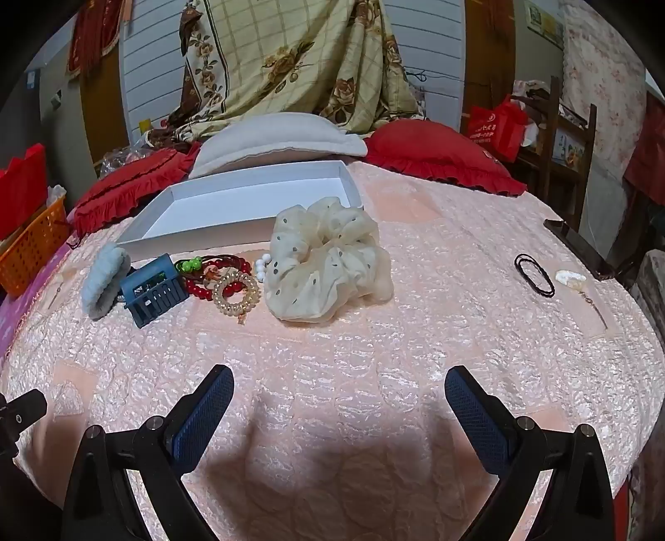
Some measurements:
A string stretched from the white pillow at 279,140 to the spot at pixel 384,193 would measure 10.2 inches.
The distance between the lens and the cream dotted scrunchie at 328,258 is 7.4 inches.
Taking depth into account, the empty white box at 245,208 and the cream dotted scrunchie at 328,258 are 8.8 inches apart.
Looking at the spot at pixel 432,381 and the white pillow at 279,140, the one further back is the white pillow at 279,140.
